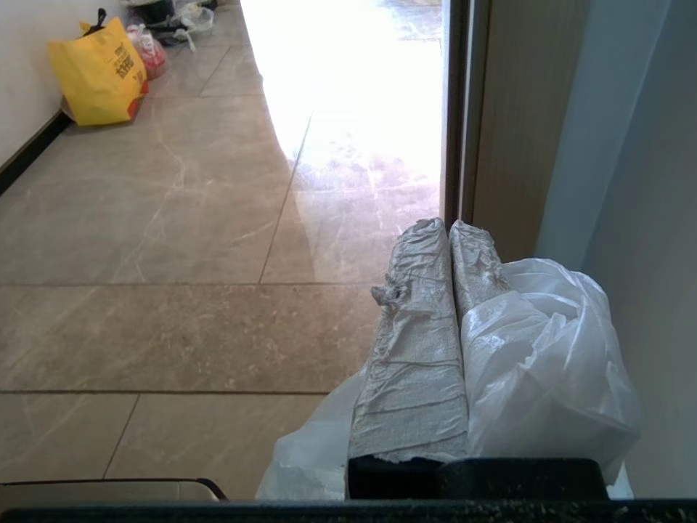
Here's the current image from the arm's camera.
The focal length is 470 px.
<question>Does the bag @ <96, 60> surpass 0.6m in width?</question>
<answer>No</answer>
